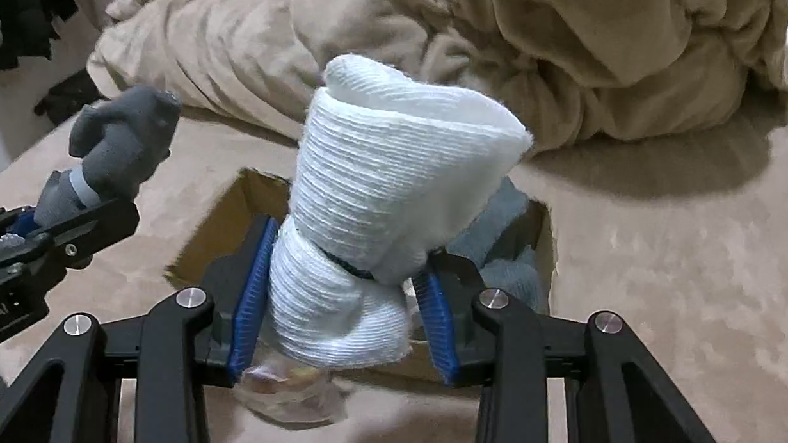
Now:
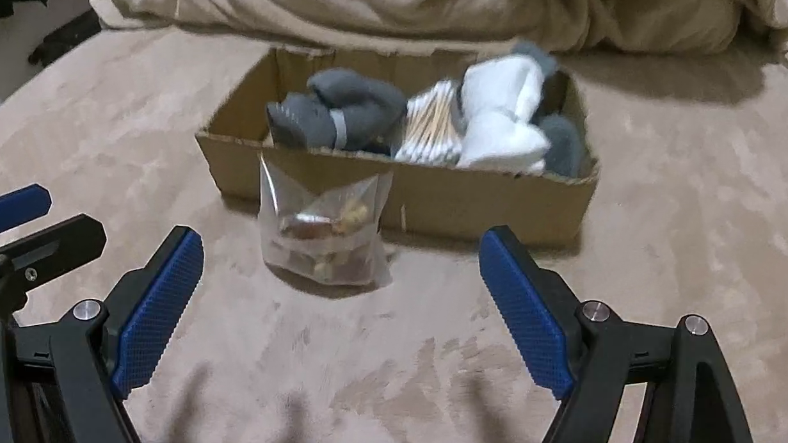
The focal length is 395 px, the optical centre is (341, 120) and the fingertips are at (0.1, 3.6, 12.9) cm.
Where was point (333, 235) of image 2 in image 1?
[284, 389]
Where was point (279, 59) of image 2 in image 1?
[251, 181]
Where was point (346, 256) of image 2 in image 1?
[298, 403]
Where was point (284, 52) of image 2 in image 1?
[256, 174]
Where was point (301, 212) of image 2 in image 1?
[254, 368]
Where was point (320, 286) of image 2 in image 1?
[278, 422]
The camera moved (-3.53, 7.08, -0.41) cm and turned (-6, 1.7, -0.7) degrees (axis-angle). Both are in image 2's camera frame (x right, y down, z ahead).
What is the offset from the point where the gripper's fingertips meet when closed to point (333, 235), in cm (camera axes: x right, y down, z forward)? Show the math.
Same point in image 1: (284, 389)
Lens distortion: too large to triangulate
Estimated depth ≈ 19.6 cm
Right of the camera ≈ -0.4 cm
Down from the camera ≈ 5.9 cm
From the fingertips = (right, down, depth) − fingertips = (-0.4, 5.9, 19.6) − (0.1, 3.6, 12.9) = (-0.5, 2.3, 6.7) cm
If I closed now, would that point be between the fingertips? no
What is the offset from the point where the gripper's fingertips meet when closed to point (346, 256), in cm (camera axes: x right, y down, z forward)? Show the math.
Same point in image 1: (298, 403)
Lens distortion: too large to triangulate
Estimated depth ≈ 20.1 cm
Right of the camera ≈ 0.3 cm
Down from the camera ≈ 7.2 cm
From the fingertips = (right, down, depth) − fingertips = (0.3, 7.2, 20.1) − (0.1, 3.6, 12.9) = (0.2, 3.6, 7.2) cm
If I closed now, would that point be between the fingertips? no
